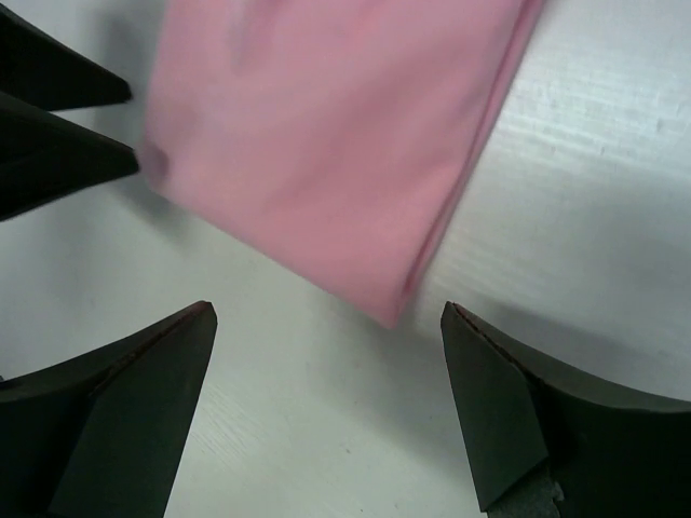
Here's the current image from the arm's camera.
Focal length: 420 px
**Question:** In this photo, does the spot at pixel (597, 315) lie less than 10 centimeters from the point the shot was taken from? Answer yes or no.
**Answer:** No.

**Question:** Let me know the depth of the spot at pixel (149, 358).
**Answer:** 10 centimeters from the camera.

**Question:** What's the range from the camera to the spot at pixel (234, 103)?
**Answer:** Looks like 24 centimeters.

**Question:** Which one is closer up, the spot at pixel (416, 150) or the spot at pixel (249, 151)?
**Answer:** The spot at pixel (416, 150) is in front.

